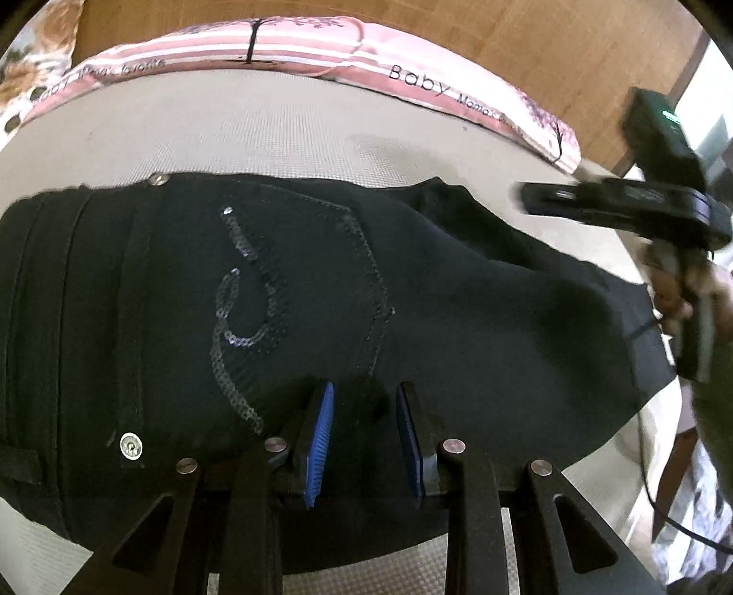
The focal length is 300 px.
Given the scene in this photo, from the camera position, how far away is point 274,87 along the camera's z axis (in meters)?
0.277

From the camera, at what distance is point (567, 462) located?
0.479ft

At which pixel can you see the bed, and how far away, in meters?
(264, 132), 0.222 meters

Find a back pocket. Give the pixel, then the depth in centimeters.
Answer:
[293, 285], 13.5 centimeters

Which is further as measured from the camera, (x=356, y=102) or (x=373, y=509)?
(x=356, y=102)

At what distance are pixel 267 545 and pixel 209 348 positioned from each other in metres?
0.086

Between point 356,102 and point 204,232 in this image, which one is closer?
point 204,232

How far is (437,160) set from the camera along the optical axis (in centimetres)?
29.1

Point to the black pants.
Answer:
(456, 323)

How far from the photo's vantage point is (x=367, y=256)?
153mm

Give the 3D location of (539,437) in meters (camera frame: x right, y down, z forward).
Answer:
(0.111, 0.087, 0.149)

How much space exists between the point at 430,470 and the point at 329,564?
76mm

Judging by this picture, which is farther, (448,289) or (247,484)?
(448,289)

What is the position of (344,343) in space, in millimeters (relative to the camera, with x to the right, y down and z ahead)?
(-10, 21, 136)

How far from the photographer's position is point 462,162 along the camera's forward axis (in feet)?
1.030

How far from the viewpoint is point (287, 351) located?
0.405 ft

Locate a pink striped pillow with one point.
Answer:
(312, 50)

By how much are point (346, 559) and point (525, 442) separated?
122 millimetres

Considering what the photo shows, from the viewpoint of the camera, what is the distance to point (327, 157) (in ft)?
0.743

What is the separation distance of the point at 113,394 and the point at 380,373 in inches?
4.82

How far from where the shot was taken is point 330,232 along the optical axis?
5.94 inches
